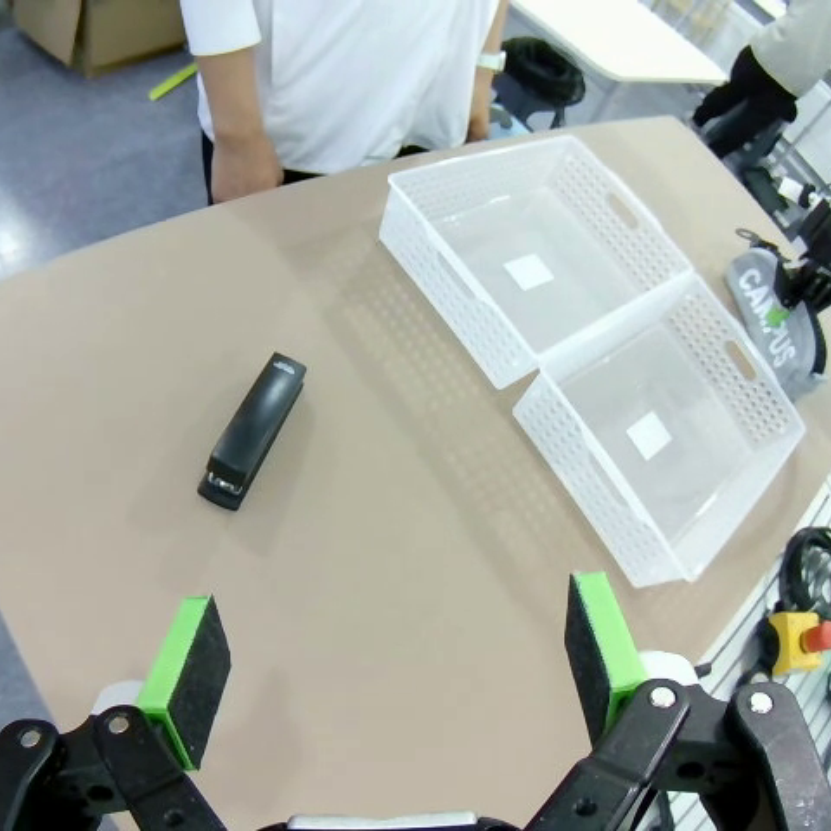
**Does a 1 cm opening suffice to grasp the stapler at x=255, y=431 across its width? Format: JSON**
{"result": false}

**Compare the depth of the pouch at x=766, y=307 and the stapler at x=255, y=431; which is closer to the camera? Format: JSON**
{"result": "stapler"}

**Sanity check: how long is the stapler at x=255, y=431 really? Report lengths in cm. Format: JSON**
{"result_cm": 12.0}

